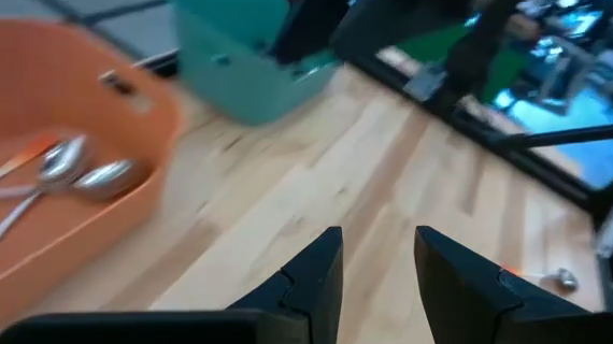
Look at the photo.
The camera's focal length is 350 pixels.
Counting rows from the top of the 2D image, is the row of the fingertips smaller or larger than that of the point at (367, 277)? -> Smaller.
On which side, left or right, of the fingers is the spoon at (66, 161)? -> Left.
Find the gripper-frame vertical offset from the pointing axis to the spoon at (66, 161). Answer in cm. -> Down: 4.0 cm.
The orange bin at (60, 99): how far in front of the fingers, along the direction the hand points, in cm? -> 25.5 cm.
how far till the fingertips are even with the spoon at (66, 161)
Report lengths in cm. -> 22.1 cm.
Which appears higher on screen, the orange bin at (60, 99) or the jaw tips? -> The orange bin at (60, 99).
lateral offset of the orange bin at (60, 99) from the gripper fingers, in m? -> Left: 0.299 m.
